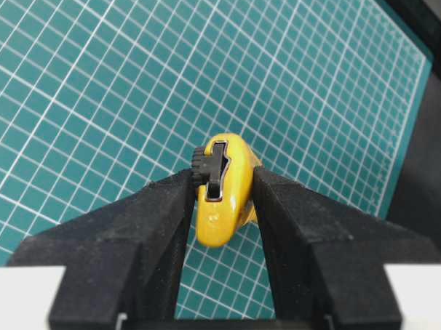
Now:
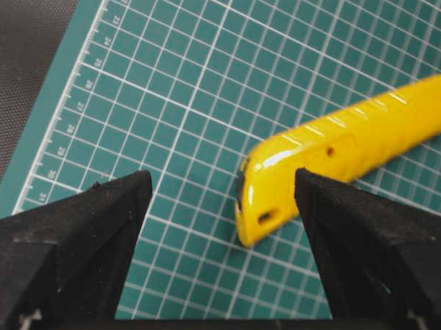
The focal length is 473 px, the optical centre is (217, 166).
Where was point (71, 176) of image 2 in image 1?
out of view
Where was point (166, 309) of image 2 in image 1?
out of view
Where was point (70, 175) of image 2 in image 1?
out of view
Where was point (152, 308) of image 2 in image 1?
out of view
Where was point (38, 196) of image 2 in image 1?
out of view
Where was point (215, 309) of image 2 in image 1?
out of view
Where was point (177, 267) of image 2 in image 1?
out of view
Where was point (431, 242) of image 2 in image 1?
on the gripper
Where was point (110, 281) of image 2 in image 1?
on the gripper
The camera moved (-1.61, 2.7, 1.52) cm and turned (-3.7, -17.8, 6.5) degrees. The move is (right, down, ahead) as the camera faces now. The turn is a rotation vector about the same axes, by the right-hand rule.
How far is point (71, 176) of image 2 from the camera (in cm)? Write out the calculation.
Same point in image 1: out of view, so can't triangulate
Estimated depth ~ 21.1 cm
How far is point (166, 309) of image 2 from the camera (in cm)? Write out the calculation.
Same point in image 1: out of view, so can't triangulate
Estimated depth ~ 22.2 cm
